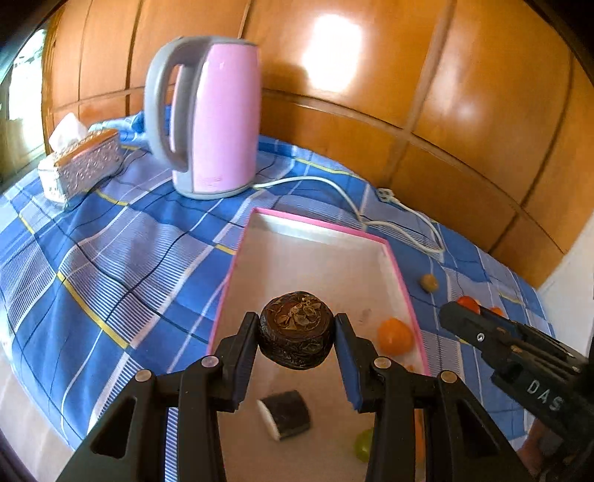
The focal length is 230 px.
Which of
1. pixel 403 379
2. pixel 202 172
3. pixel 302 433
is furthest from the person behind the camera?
pixel 202 172

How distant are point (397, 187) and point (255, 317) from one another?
46.5cm

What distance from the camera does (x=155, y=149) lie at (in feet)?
0.69

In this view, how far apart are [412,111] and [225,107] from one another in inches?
13.97

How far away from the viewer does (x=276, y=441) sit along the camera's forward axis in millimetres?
128

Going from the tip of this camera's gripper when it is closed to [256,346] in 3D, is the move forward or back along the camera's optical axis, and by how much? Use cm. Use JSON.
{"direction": "back", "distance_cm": 2.5}

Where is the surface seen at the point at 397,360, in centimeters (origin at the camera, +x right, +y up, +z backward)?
(10.4, -10.3, -19.7)

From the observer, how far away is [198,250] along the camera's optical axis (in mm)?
243

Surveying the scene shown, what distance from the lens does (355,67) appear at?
0.31 meters

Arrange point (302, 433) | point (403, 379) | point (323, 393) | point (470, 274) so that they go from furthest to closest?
point (470, 274)
point (323, 393)
point (302, 433)
point (403, 379)

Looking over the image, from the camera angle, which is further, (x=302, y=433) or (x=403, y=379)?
(x=302, y=433)

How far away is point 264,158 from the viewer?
453mm

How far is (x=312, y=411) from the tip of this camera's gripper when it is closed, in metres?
0.09

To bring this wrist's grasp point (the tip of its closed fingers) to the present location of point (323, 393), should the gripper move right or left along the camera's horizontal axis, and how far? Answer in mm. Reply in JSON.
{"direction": "right", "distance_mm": 23}

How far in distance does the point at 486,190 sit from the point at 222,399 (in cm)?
61.1

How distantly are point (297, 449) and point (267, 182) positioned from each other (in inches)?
14.95

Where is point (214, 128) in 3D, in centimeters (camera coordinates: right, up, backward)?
(-10.4, 16.9, -24.7)

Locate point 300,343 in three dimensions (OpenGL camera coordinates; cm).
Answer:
(0.3, -3.9, -9.9)

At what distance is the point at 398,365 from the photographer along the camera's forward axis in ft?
0.24

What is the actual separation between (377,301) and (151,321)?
0.24 metres

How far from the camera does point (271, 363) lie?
174 mm

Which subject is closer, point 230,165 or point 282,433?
point 282,433

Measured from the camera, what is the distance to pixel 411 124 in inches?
14.22

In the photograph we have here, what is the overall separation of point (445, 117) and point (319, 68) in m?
0.27

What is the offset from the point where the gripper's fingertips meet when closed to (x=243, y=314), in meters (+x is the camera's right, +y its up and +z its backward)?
(-0.046, -0.015, -0.067)

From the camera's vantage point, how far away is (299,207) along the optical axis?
13.07 inches

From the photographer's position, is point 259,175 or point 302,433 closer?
point 302,433
